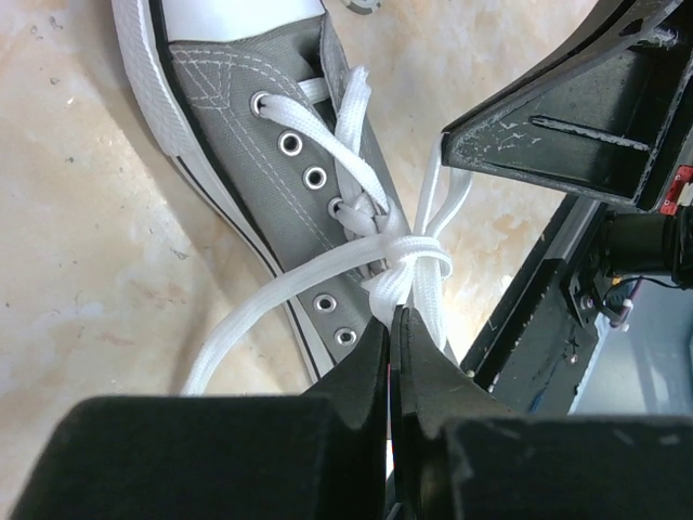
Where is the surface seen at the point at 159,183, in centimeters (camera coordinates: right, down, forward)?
(-7.2, -3.0, 19.0)

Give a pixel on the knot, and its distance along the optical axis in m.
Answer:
(415, 250), 0.162 m

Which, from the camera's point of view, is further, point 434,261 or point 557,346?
point 557,346

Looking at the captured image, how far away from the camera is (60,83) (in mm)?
169

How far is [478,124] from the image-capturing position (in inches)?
6.80

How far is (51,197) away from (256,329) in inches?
3.66

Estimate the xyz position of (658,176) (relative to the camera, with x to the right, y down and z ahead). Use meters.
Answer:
(0.120, -0.032, 0.167)

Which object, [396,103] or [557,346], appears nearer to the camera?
[396,103]

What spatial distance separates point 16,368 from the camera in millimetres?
164

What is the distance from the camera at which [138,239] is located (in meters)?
0.19

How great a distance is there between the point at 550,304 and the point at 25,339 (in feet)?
1.19

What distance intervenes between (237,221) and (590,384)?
415 millimetres

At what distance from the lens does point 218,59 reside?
6.23 inches

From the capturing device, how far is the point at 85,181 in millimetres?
174

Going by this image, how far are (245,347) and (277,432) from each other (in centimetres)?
18.8

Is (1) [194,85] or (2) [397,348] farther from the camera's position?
(1) [194,85]

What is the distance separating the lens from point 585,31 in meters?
0.18

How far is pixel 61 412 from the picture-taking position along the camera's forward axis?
17.1cm
